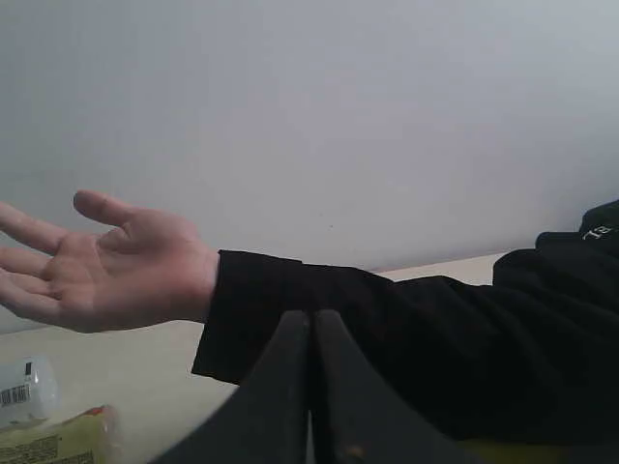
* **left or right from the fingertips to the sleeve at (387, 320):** Right
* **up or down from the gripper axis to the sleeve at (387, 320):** Down
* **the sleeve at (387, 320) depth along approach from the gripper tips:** 150 mm
